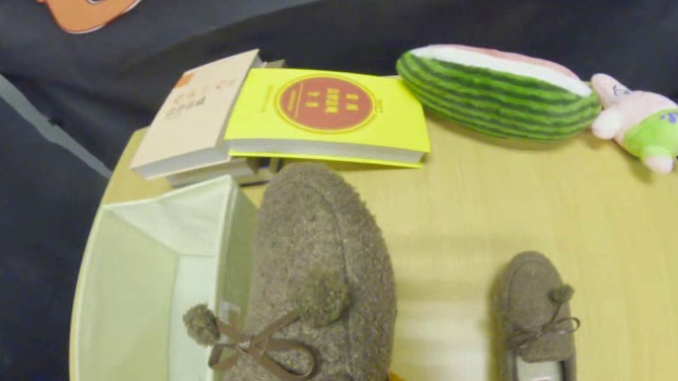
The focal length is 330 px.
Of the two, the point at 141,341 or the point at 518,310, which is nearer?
the point at 518,310

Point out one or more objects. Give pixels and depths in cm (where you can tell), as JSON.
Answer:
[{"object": "brown fuzzy shoe", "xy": [310, 294]}, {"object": "cream fabric storage box", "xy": [113, 334], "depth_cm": 29.0}, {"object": "pink-green plush toy", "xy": [647, 124]}, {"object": "watermelon-slice plush", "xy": [498, 89], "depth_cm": 37.2}, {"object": "wooden table", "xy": [624, 284], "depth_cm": 29.2}]

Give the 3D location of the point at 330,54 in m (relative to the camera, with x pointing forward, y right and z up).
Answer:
(0.636, -0.023, 0.327)

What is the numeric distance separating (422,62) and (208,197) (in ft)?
1.139

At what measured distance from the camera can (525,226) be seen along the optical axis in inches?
14.86

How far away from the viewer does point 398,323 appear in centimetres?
33.9

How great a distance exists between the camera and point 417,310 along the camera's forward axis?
0.344m

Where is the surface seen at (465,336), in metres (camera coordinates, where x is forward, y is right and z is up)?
(0.311, 0.139, -0.180)

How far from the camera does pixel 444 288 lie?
35.4 cm

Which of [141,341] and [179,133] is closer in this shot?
[141,341]

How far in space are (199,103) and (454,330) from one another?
1.711 feet

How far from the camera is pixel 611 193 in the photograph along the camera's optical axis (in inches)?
14.88

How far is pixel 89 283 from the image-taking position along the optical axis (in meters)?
0.282

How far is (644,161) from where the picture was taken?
35.2 centimetres

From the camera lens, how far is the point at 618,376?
0.222m

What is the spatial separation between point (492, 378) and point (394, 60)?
65.9 cm

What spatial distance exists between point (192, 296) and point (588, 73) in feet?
3.135

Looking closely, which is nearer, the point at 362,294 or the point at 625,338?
the point at 362,294
